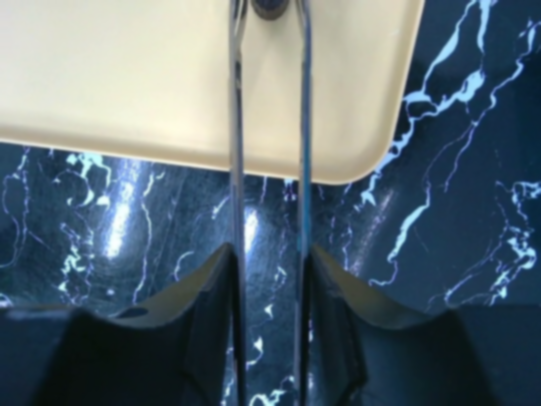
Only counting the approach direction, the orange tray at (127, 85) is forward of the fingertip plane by 0.110 m.
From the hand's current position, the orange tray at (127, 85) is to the left.
